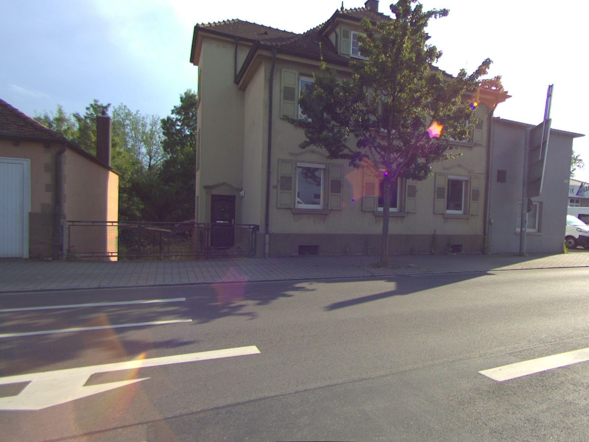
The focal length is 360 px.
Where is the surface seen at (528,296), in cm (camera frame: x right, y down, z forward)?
(470, 145, 700)

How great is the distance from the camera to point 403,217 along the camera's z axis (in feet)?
45.8

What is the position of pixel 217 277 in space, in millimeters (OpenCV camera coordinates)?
(-1753, 1252, 8451)

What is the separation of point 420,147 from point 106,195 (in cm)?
1446

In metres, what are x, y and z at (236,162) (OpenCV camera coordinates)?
(-2.39, -2.32, 15.23)

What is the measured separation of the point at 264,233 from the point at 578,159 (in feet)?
289

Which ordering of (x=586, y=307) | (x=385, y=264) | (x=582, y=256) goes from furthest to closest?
(x=582, y=256) > (x=385, y=264) > (x=586, y=307)

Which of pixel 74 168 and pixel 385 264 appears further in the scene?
pixel 74 168

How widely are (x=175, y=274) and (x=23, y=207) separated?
4.96 meters

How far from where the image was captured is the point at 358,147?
13173mm

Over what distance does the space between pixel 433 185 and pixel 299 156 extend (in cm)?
575

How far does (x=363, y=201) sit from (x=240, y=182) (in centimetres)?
525

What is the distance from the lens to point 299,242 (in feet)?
41.9

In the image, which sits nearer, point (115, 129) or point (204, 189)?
point (204, 189)

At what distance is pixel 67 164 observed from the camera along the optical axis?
36.7ft

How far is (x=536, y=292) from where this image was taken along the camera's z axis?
7380mm

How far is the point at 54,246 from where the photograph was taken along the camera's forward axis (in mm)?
10294

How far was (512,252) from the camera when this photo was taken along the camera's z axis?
14.9 metres

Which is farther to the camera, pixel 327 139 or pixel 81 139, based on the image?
pixel 81 139

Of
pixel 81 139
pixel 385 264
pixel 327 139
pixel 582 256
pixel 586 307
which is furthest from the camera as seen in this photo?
pixel 81 139

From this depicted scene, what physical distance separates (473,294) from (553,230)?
13223 millimetres

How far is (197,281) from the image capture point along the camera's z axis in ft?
27.0

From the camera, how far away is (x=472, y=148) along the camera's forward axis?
14.9 m
